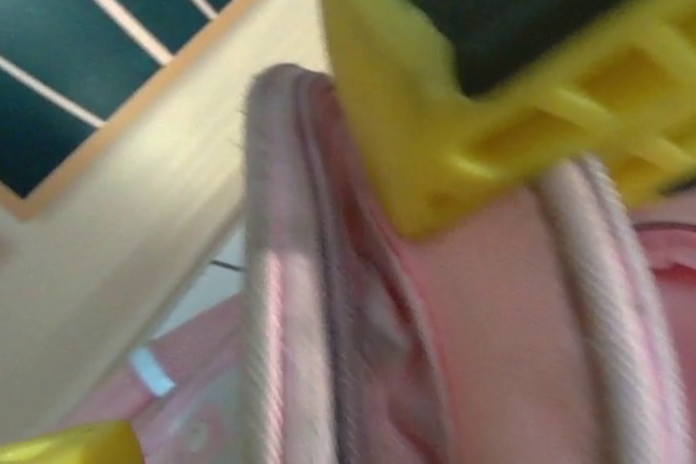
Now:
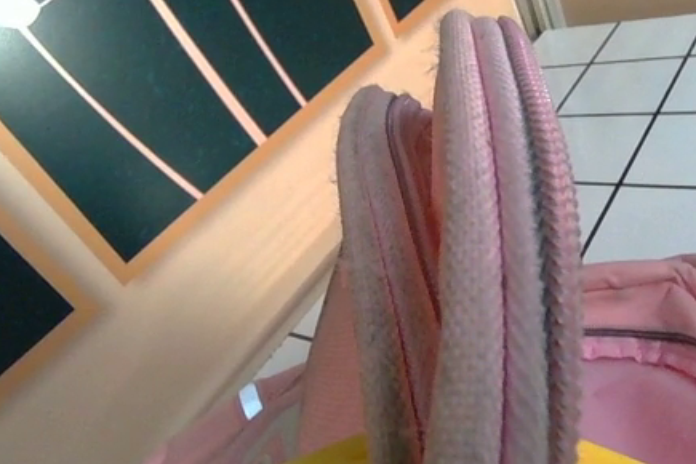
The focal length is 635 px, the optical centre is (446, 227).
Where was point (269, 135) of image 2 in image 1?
[175, 53]
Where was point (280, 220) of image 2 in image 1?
[198, 144]
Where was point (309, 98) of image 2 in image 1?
[219, 10]
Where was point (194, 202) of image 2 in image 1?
[94, 130]
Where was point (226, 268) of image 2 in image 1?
[140, 197]
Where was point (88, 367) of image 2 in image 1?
out of view
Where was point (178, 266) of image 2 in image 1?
[84, 199]
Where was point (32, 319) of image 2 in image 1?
out of view
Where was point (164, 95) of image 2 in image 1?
[41, 17]
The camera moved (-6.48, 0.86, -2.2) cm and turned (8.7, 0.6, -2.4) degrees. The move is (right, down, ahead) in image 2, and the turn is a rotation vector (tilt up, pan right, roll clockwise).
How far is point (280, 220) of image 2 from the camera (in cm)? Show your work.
Same point in image 1: (198, 144)
Lens distortion: small
With the camera's turn undone = (198, 144) rotated by (-8.7, -0.6, 2.4) degrees = (194, 230)
Disparity in x = 194 - 280 = -86 px
Pixels from centre = 194 - 446 = -252 px
Depth = (focal length * move right - pixels from centre * move ahead) / disparity = (635 * (-6.48) - (-252) * (-2.2)) / (-86) = (-4114.8 - 554.4) / (-86) = -4669.2 / (-86) = 54.3 cm
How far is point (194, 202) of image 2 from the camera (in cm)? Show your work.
Same point in image 1: (94, 130)
Lens distortion: small
With the camera's turn undone = (94, 130) rotated by (-8.7, -0.6, 2.4) degrees = (92, 212)
Disparity in x = 92 - 194 = -102 px
Pixels from centre = 92 - 446 = -354 px
Depth = (focal length * move right - pixels from centre * move ahead) / disparity = (635 * (-6.48) - (-354) * (-2.2)) / (-102) = (-4114.8 - 778.8) / (-102) = -4893.6 / (-102) = 48.0 cm
